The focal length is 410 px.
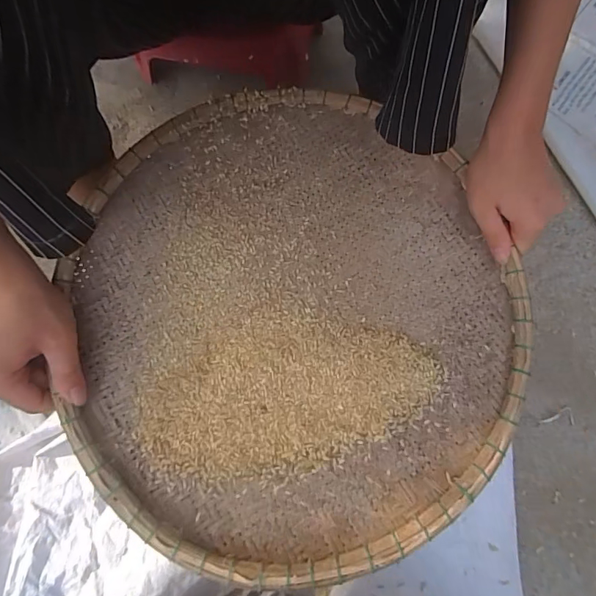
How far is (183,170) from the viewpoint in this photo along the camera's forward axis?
0.377 metres

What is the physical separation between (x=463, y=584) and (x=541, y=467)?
150 mm

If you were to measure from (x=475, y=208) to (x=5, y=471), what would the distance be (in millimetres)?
529

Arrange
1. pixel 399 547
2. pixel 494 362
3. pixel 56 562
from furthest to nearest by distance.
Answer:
pixel 56 562 → pixel 494 362 → pixel 399 547

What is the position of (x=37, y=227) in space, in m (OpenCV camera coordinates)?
(-0.142, -0.040, 0.231)

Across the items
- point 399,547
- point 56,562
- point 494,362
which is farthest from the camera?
point 56,562

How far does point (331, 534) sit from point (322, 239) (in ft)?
0.785

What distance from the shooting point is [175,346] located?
363 millimetres

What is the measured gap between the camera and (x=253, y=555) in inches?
13.20

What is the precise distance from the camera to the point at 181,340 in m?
0.364

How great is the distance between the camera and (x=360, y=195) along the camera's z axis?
382mm

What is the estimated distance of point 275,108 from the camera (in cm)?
36.8

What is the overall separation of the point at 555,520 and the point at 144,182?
54.2 cm

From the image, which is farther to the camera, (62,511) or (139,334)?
(62,511)

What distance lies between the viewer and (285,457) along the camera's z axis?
13.62 inches

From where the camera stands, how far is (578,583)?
0.440m

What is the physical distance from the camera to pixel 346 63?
612mm

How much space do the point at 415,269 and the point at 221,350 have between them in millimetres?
186

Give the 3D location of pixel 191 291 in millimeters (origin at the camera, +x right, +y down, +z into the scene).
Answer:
(-93, -8, 370)

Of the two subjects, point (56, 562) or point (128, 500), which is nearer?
point (128, 500)

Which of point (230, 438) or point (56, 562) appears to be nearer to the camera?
point (230, 438)

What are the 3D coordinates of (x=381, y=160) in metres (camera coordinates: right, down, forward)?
(0.080, -0.133, 0.382)

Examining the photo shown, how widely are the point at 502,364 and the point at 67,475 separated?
440 millimetres
